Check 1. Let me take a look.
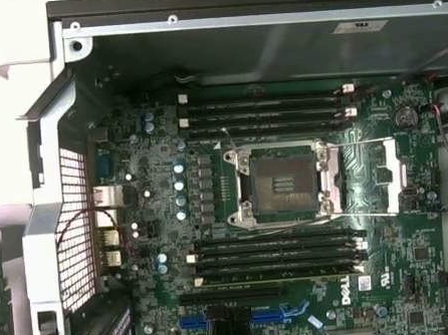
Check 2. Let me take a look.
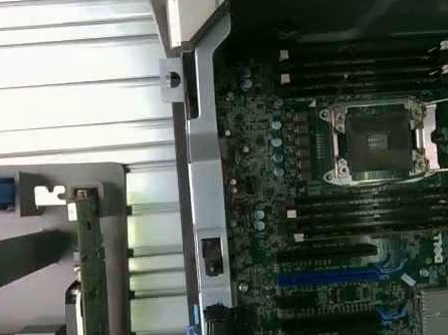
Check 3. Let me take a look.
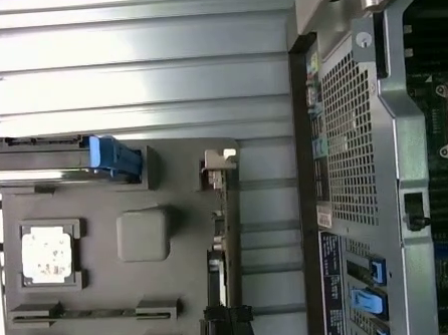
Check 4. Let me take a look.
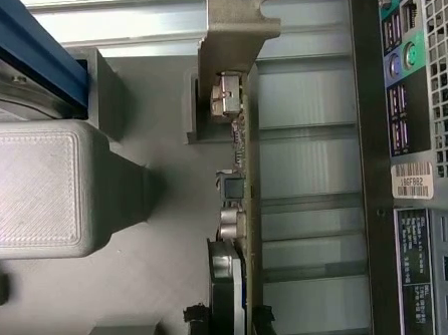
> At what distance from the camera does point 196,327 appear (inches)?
4.9
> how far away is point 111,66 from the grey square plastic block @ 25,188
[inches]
6.3
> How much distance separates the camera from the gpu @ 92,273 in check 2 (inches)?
11.9
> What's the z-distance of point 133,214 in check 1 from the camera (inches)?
13.6
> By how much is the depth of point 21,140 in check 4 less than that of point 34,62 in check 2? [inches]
11.5
